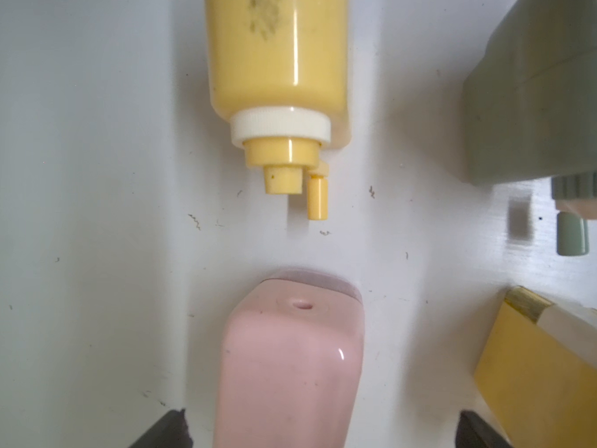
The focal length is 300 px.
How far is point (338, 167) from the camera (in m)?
0.162
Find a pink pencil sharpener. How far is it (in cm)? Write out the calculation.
Position in the image: (293, 398)
Opposite edges: (219, 376), (354, 402)
Apparent size = sqrt((354 - 219)^2 + (402 - 376)^2) = 137 px
Physical size ≈ 5.0 cm
Depth = focal length * physical size / apparent size = 300 * 5.0 / 137 = 10.9 cm
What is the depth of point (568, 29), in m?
0.079
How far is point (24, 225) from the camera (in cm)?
19.7
